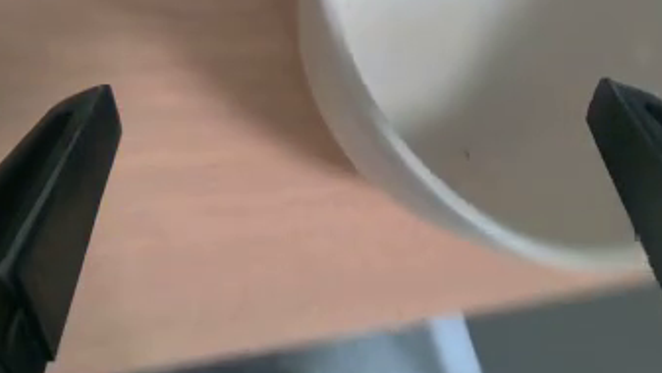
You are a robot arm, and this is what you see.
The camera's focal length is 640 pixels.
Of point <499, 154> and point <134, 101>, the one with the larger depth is point <499, 154>.
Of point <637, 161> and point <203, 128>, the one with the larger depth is point <203, 128>.
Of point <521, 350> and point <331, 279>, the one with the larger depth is point <521, 350>.
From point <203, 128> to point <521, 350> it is 78.7 cm.
